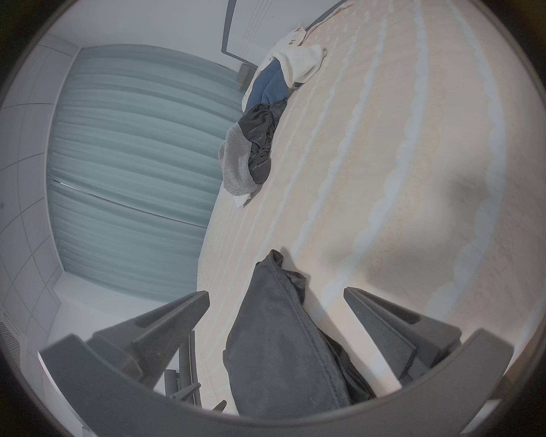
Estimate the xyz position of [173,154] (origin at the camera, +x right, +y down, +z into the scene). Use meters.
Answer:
(-0.987, -0.646, 1.220)

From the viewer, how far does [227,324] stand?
1.087ft

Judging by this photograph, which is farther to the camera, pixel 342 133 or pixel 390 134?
pixel 342 133

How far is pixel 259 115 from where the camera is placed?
36.6 centimetres

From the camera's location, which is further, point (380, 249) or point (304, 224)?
point (304, 224)

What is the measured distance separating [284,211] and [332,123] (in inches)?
5.97

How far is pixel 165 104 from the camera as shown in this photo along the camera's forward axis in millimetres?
973

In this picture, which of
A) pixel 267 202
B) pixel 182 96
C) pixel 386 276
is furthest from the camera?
pixel 182 96

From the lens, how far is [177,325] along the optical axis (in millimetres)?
55

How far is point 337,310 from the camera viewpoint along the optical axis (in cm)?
11.5

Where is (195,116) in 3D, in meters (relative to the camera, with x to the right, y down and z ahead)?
(-0.745, -0.987, 1.146)

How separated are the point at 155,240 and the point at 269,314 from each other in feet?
6.426

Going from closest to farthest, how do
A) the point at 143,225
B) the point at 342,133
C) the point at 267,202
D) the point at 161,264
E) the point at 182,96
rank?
the point at 342,133
the point at 267,202
the point at 182,96
the point at 143,225
the point at 161,264

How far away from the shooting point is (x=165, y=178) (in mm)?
1285

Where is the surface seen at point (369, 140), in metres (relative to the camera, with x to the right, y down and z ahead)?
(0.101, -0.081, 0.125)

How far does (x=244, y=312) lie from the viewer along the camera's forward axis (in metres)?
0.215

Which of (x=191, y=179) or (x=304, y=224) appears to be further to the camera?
(x=191, y=179)

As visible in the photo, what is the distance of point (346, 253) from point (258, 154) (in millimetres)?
305

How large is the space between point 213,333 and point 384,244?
609 mm

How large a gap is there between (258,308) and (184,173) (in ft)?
5.164

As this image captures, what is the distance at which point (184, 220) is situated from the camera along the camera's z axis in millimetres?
1542

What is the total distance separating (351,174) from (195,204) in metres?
1.672

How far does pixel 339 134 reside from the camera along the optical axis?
6.52 inches
